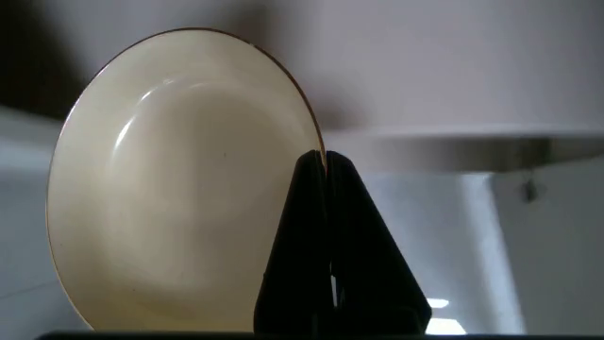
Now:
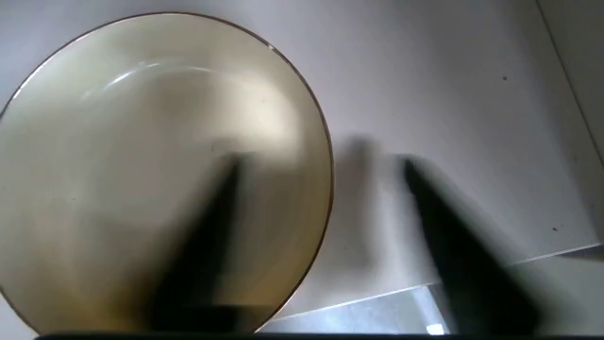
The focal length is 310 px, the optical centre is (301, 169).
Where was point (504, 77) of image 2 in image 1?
out of view
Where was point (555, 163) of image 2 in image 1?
out of view
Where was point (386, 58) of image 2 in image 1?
out of view
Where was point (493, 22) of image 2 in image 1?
out of view
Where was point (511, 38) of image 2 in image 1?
out of view
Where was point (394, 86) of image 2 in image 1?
out of view
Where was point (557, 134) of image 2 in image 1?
out of view
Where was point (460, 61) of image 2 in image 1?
out of view
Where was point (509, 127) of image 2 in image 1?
out of view
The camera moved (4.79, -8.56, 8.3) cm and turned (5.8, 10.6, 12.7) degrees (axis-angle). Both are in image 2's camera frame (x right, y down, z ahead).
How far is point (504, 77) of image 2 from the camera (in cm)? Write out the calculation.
Same point in image 1: out of view, so can't triangulate
Depth by eye ≈ 15.9 cm
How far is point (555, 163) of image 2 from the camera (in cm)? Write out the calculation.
Same point in image 1: out of view, so can't triangulate
Depth by eye ≈ 15.5 cm
